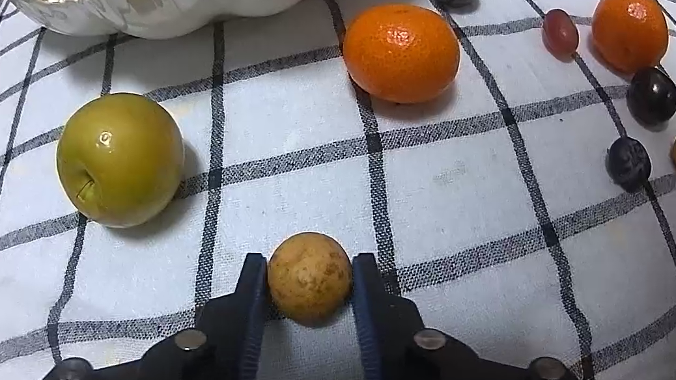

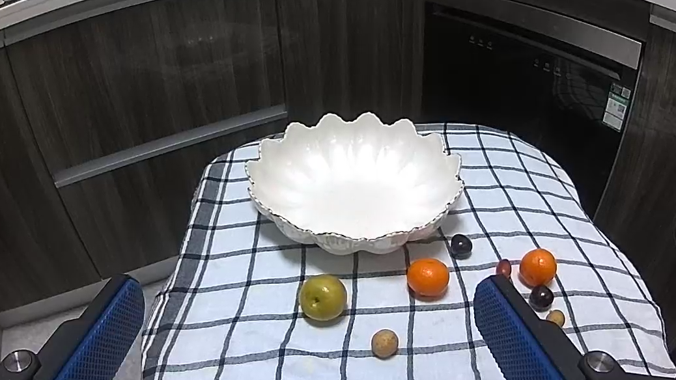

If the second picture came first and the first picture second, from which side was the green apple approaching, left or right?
Right
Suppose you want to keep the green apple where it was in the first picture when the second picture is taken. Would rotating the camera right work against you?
No
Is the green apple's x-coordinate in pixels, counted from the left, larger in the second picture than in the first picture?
Yes
